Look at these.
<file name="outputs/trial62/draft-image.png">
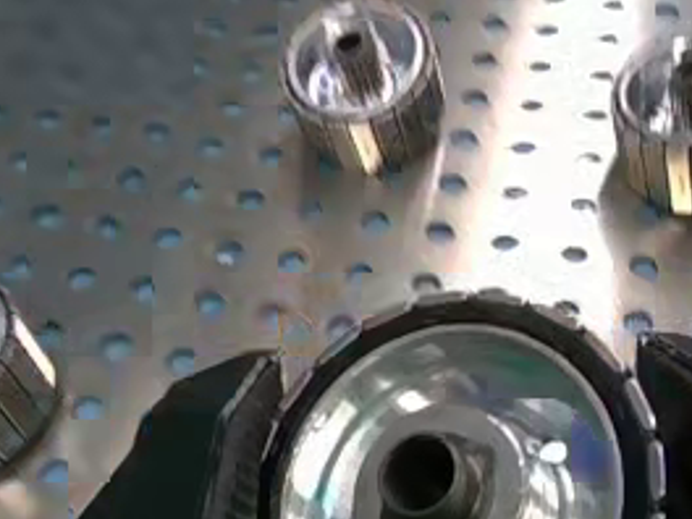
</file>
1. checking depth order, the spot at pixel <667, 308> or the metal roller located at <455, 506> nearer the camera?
the metal roller located at <455, 506>
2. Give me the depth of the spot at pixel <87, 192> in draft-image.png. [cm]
approximately 25.5 centimeters
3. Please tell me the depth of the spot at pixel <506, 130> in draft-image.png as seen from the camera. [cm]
approximately 25.6 centimeters
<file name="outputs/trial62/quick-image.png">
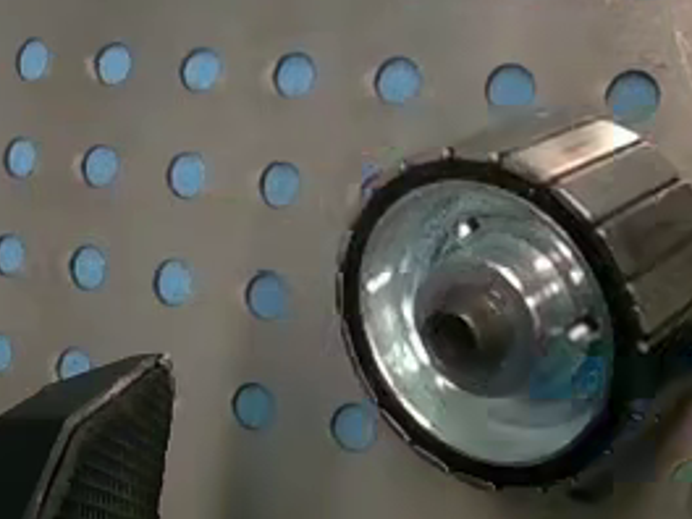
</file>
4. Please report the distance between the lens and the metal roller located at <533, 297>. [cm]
approximately 10.5 centimeters
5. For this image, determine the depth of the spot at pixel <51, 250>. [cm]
approximately 16.2 centimeters
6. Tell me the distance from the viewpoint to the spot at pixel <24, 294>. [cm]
approximately 16.4 centimeters
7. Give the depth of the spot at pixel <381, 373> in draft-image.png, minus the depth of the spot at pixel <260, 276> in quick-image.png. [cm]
-4.9 centimeters
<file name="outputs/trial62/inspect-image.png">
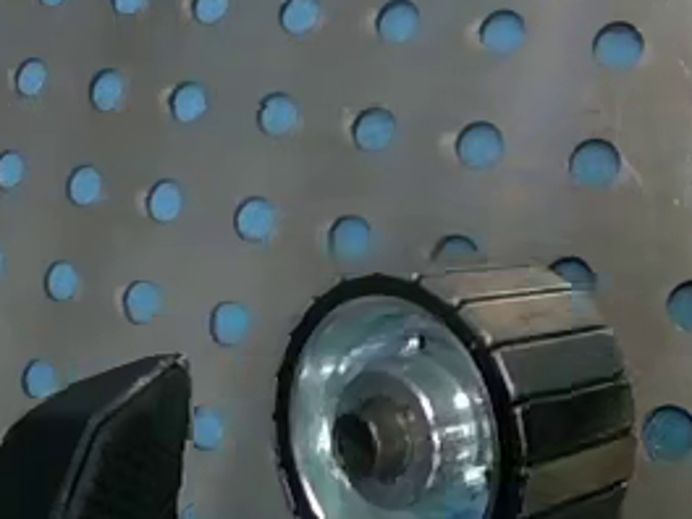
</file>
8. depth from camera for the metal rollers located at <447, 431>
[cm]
approximately 10.1 centimeters
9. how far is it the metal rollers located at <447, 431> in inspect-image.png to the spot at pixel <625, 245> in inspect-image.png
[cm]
approximately 3.7 centimeters
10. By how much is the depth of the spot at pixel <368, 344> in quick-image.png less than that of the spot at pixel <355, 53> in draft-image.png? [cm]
12.3 centimeters
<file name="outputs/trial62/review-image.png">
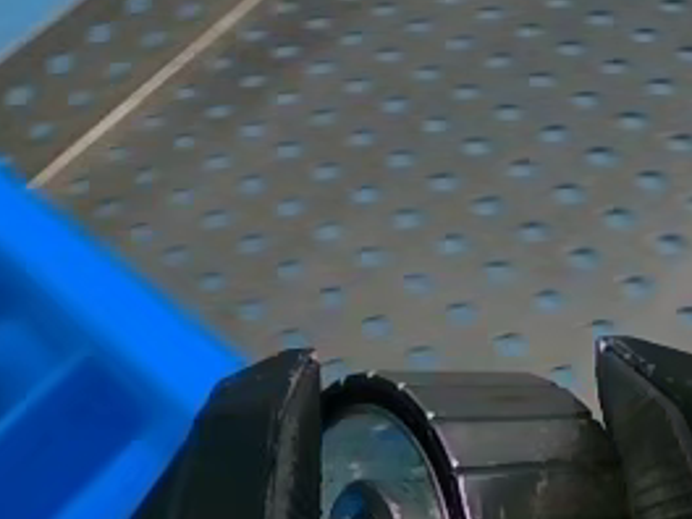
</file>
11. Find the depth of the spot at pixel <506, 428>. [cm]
approximately 9.2 centimeters
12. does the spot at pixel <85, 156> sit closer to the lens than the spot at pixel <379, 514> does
no
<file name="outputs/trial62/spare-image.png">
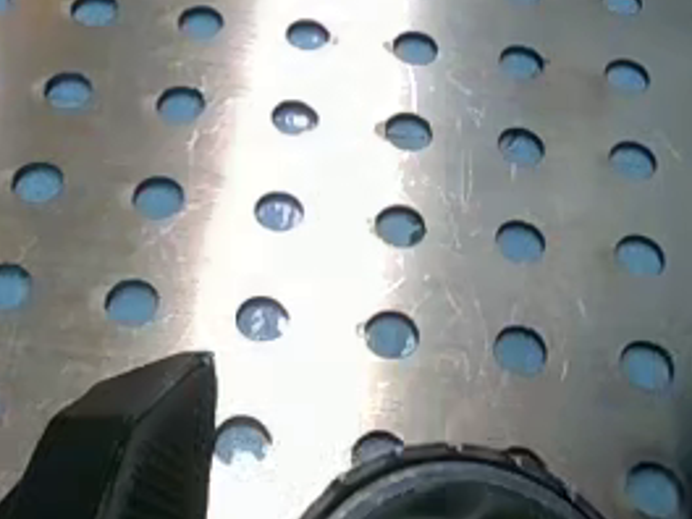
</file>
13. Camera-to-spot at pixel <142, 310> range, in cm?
approximately 12.9 centimeters
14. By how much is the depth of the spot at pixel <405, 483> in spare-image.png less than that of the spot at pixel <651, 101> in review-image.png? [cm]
21.7 centimeters
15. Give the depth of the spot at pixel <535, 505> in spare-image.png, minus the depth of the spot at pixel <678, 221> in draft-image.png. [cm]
-15.0 centimeters
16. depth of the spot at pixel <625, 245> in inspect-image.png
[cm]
approximately 12.3 centimeters
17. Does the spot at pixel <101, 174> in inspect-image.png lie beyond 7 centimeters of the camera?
yes
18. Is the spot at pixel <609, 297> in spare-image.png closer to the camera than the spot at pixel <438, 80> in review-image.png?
yes
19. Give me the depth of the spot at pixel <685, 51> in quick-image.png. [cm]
approximately 12.1 centimeters
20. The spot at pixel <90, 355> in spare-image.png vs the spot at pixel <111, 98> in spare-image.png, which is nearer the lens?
the spot at pixel <90, 355> in spare-image.png
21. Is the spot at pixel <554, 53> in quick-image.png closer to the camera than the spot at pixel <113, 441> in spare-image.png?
no
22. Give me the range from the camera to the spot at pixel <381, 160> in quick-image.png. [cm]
approximately 13.8 centimeters
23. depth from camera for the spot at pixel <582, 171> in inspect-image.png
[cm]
approximately 12.7 centimeters
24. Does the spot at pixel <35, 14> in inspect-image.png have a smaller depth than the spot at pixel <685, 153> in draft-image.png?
yes
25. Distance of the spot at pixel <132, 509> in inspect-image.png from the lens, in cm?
approximately 8.3 centimeters
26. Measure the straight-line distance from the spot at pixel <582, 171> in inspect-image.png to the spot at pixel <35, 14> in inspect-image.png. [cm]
approximately 9.7 centimeters
